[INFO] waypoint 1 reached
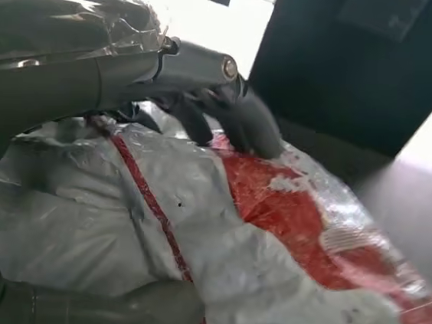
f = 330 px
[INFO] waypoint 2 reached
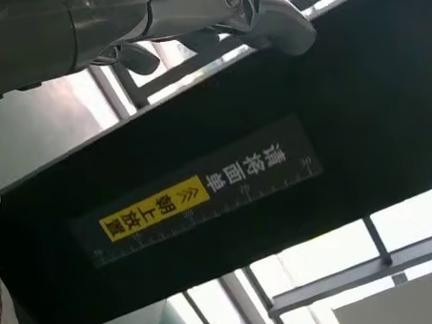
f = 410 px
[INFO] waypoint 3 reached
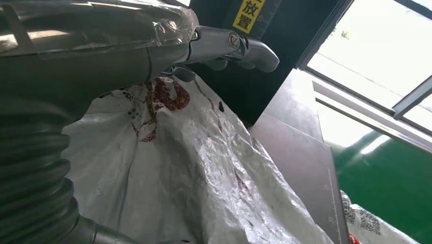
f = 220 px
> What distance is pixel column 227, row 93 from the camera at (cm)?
33.7 cm
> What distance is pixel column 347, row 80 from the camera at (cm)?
271.9 cm
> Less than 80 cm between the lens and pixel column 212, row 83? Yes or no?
yes
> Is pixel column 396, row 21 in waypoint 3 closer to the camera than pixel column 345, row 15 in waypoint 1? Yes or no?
no
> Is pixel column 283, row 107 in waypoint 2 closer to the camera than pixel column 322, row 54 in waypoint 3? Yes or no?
yes
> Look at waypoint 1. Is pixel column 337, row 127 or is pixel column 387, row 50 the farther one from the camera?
pixel column 337, row 127
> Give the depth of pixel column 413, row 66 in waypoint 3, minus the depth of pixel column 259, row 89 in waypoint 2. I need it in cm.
219.5 cm
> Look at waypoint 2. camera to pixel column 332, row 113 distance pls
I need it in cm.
28.9 cm
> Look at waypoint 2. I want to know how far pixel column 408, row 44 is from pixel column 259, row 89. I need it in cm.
10.0 cm
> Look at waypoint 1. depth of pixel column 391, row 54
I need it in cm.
26.4 cm
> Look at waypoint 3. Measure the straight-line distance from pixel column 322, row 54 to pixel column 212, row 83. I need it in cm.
269.6 cm
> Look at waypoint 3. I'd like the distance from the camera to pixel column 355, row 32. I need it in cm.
237.5 cm
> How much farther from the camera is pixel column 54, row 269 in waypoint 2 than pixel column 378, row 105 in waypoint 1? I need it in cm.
7.4 cm
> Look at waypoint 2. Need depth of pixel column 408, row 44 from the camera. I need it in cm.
26.9 cm
